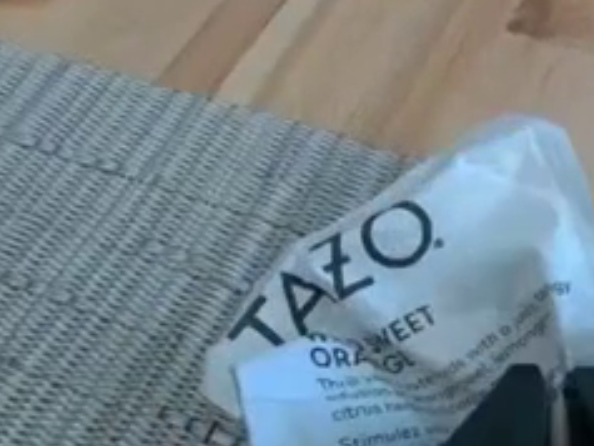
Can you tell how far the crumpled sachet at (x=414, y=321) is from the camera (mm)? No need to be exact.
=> 124 mm
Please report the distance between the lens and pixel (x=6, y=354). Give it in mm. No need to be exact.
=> 166 mm
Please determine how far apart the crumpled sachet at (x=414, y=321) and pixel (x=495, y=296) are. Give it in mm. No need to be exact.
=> 13 mm
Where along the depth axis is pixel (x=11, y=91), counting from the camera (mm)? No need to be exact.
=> 202 mm
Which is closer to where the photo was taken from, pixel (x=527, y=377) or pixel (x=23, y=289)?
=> pixel (x=527, y=377)
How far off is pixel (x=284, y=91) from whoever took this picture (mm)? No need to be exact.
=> 191 mm
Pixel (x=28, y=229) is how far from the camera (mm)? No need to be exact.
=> 181 mm
